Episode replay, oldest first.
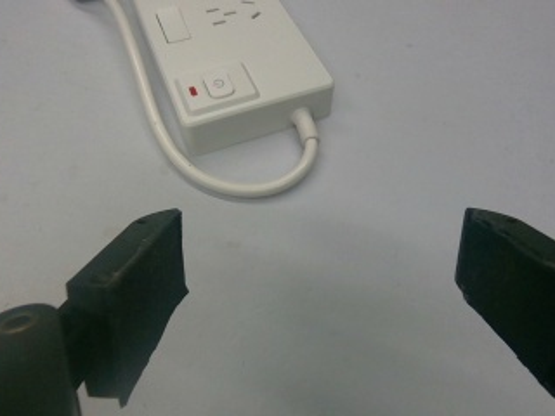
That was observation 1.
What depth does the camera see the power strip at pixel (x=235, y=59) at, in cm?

21.1 centimetres

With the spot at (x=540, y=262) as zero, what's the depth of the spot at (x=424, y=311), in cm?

10.2 centimetres

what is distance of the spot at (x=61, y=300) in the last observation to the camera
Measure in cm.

16.9 centimetres

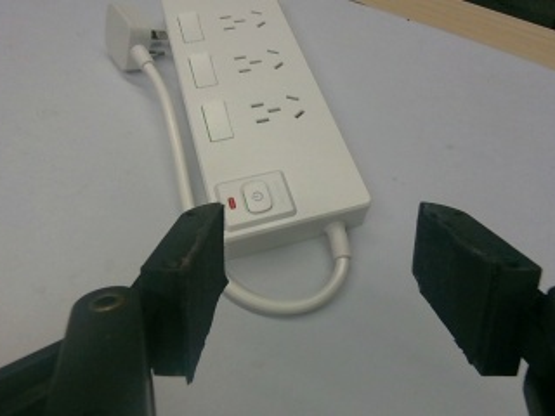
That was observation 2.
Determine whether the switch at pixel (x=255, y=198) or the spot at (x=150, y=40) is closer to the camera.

the switch at pixel (x=255, y=198)

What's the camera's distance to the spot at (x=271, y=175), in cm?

20.8 centimetres

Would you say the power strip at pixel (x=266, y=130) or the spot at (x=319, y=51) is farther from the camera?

the spot at (x=319, y=51)

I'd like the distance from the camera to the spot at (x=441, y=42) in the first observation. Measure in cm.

26.5 centimetres

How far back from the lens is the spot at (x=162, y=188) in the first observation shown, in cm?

19.8 centimetres

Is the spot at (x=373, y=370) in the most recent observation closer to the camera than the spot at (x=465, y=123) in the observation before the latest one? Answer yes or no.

yes

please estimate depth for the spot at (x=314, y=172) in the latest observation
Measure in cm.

21.2 centimetres

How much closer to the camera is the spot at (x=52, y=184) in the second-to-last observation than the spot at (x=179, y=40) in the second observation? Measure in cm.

6.2 centimetres

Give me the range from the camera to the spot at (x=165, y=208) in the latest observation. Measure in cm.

22.5 centimetres

